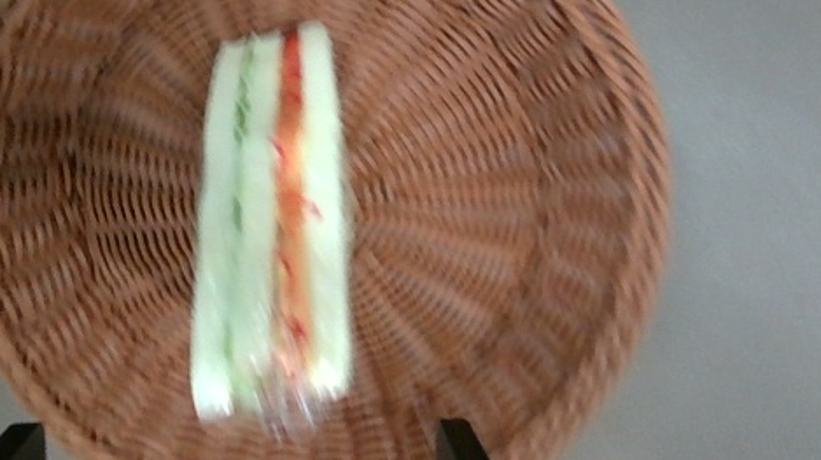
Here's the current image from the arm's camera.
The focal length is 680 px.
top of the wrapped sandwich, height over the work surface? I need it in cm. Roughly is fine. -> Measured up from the work surface, the highest point of the wrapped sandwich is at 13 cm.
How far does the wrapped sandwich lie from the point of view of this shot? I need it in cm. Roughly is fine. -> The distance from the camera to the wrapped sandwich is 21 cm.
